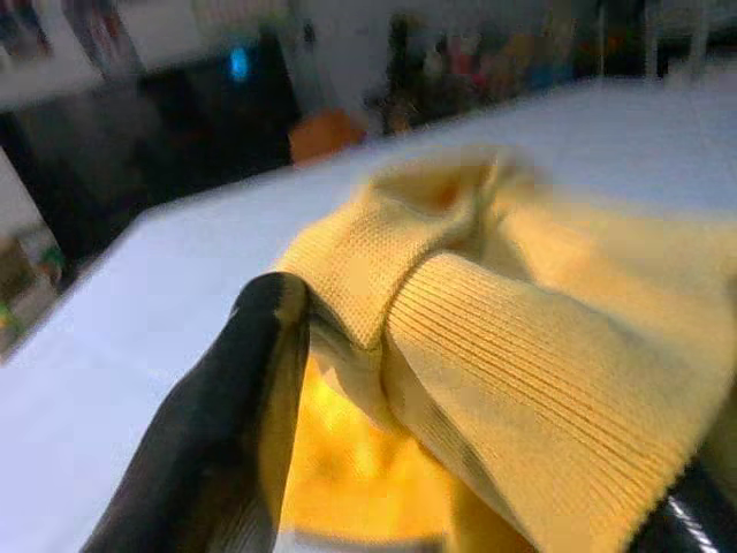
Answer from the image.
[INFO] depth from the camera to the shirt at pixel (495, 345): 0.072 m
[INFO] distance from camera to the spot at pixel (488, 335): 0.073 m
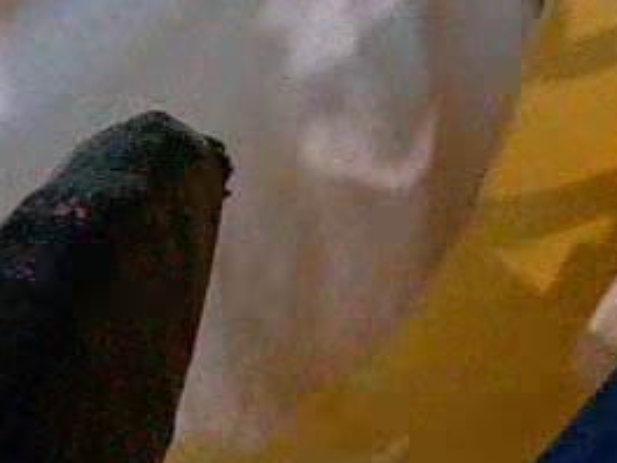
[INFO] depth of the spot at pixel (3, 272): 0.073 m
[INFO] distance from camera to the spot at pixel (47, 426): 0.068 m
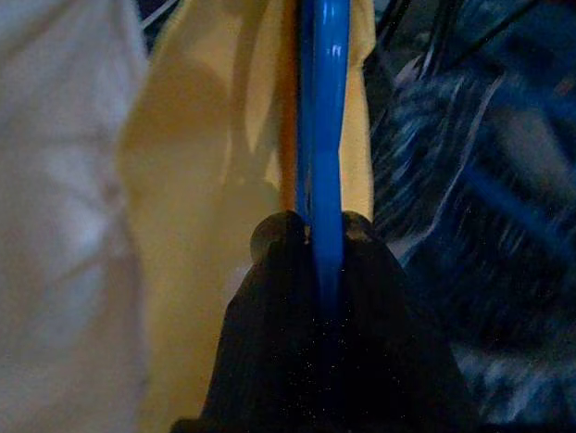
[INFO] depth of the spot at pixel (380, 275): 0.070 m
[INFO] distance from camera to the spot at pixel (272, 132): 0.143 m
